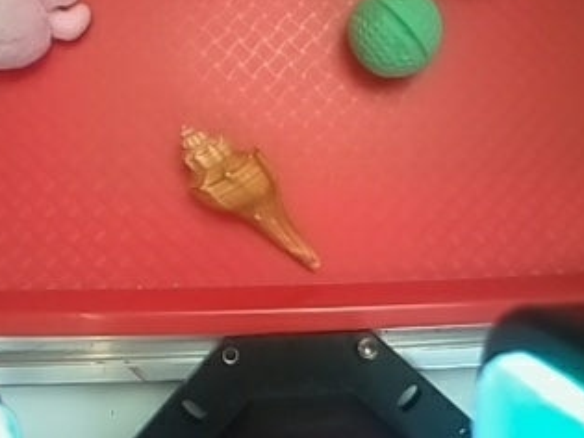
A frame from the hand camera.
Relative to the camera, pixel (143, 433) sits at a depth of 10.6 in.
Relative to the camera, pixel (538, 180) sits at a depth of 11.4 in.
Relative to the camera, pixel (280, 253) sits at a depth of 11.1 in.
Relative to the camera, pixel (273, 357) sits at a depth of 10.7 in.
